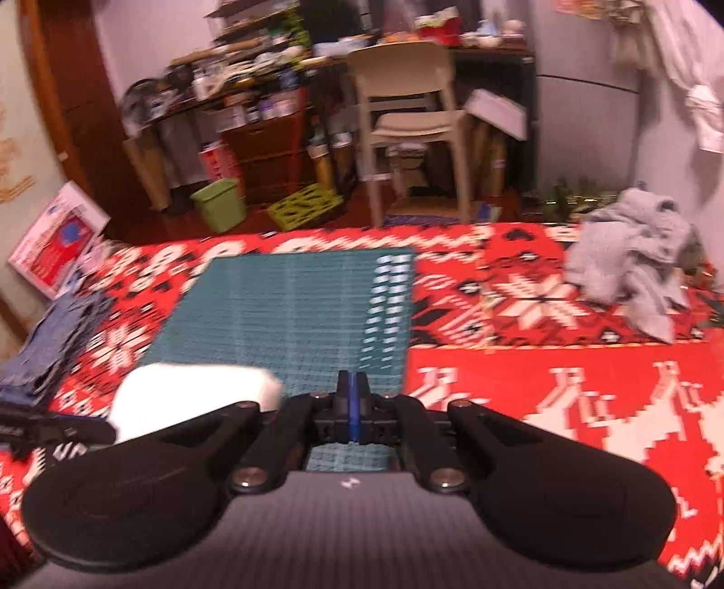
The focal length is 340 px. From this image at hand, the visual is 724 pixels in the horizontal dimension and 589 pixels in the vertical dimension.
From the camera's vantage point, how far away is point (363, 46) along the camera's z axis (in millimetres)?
1122

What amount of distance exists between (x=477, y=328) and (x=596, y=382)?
123mm

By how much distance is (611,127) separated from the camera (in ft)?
3.156

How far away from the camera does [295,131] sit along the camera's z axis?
5.012 feet

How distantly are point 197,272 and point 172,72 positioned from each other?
1981mm

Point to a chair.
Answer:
(412, 113)

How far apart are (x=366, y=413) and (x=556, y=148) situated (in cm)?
151.1

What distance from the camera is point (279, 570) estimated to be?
3.5 centimetres

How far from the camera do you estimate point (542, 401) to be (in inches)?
8.73

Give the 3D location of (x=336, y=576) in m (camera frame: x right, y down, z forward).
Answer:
(-0.002, 0.038, 0.034)

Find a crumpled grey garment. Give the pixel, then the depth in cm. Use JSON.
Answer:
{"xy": [634, 263], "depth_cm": 24.0}

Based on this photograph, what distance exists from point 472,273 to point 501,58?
1251 millimetres

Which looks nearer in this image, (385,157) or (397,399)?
(397,399)

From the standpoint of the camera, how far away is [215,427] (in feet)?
0.248

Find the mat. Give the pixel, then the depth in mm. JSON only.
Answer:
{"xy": [294, 313], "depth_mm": 355}

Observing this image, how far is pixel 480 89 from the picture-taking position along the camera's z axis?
3.744 ft

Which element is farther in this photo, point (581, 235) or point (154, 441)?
point (581, 235)

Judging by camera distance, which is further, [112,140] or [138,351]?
[112,140]

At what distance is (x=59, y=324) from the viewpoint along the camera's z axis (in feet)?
1.264

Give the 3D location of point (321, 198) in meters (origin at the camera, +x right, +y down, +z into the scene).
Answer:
(-0.130, -0.485, 1.601)
